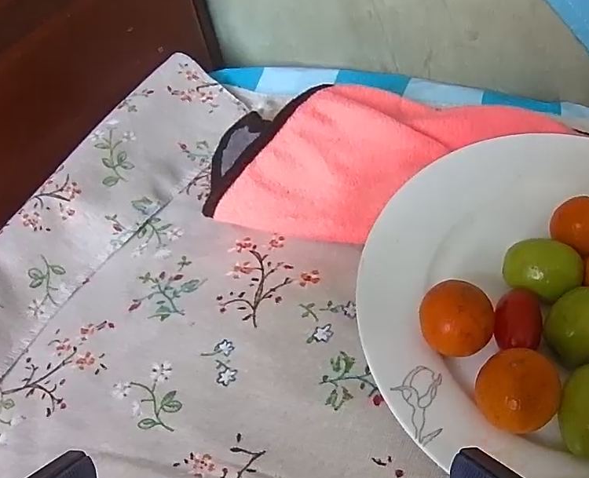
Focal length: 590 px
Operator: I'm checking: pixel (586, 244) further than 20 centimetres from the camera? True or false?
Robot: True
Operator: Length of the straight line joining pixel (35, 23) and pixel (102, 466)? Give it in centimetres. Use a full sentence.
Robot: The real-world distance between pixel (35, 23) and pixel (102, 466) is approximately 25.2 centimetres.
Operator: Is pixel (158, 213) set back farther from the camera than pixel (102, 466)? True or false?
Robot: True
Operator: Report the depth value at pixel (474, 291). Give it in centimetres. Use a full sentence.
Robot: Pixel (474, 291) lies at roughly 22.6 centimetres from the camera.
